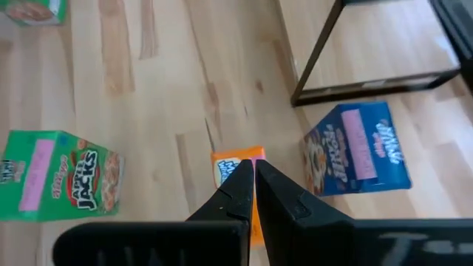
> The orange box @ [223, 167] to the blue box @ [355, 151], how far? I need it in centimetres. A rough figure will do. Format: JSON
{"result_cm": 10}
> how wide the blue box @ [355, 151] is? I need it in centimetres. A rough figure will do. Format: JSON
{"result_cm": 7}
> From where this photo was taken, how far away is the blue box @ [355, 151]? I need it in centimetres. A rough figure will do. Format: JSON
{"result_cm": 18}
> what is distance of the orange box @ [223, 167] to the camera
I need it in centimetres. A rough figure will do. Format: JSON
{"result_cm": 18}
